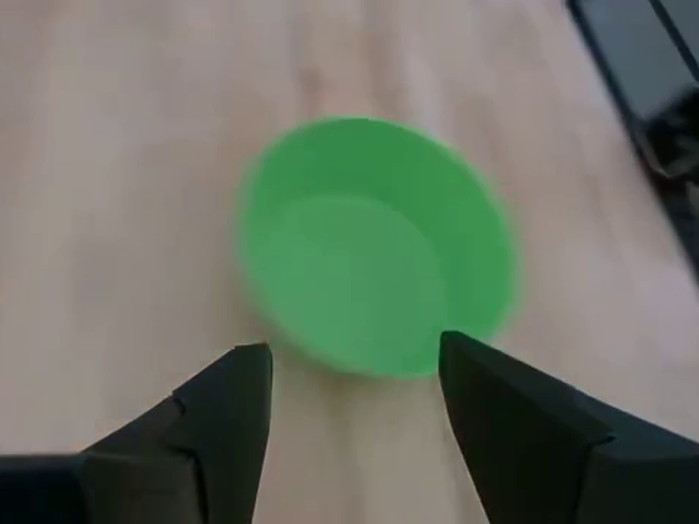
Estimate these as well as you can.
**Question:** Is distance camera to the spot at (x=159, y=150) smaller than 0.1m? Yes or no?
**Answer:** no

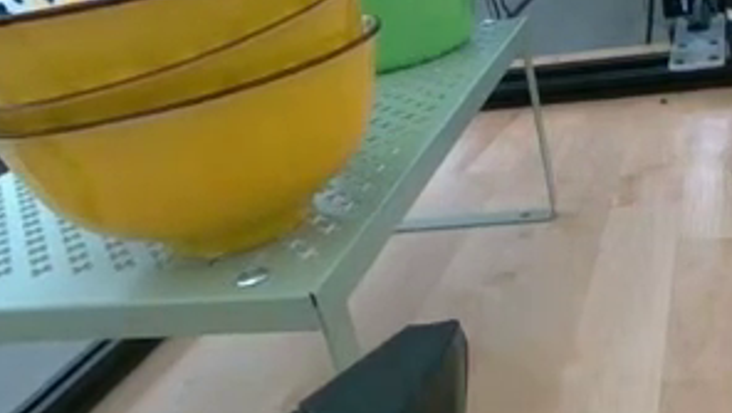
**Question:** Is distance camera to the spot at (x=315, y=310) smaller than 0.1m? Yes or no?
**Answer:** no

